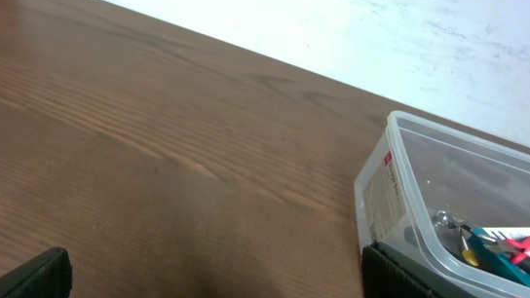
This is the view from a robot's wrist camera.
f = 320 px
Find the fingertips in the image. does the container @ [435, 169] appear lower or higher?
Higher.
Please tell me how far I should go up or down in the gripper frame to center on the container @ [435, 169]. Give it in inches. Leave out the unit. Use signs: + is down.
4.2
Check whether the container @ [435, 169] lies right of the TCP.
Yes.
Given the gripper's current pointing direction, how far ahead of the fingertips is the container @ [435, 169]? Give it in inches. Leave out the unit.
9.4
